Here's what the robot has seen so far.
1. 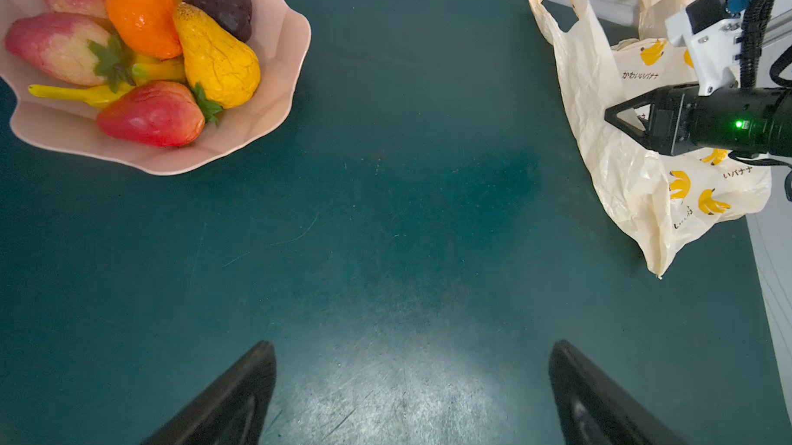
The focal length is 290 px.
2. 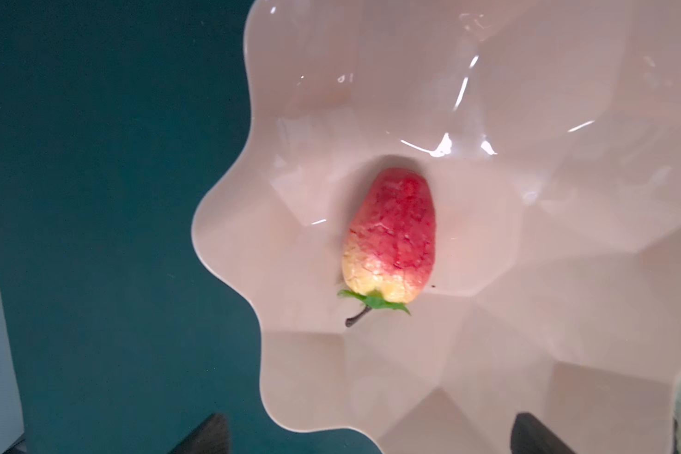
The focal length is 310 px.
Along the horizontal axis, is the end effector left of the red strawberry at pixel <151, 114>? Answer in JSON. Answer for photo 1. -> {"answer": false}
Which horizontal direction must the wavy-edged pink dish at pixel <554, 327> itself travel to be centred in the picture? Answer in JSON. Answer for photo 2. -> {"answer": "left"}
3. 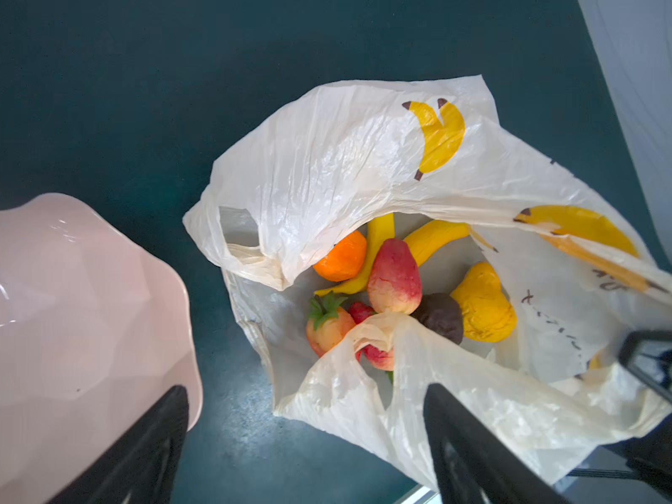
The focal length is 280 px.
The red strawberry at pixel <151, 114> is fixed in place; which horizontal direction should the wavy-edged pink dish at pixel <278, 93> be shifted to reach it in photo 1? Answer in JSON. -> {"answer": "left"}
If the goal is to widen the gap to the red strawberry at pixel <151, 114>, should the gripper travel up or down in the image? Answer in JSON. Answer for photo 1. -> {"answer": "down"}
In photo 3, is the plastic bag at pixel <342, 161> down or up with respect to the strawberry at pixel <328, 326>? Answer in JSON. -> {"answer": "up"}
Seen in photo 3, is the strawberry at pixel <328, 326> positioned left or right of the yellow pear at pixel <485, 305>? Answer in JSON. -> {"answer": "left"}
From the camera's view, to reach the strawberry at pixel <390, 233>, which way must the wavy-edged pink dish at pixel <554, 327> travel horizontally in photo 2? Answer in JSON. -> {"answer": "left"}
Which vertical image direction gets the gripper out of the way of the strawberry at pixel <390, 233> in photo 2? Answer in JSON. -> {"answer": "down"}
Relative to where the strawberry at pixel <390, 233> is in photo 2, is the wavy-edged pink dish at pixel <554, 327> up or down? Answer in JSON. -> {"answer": "down"}
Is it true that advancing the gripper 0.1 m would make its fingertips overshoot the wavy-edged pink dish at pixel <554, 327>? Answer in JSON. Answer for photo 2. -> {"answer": true}
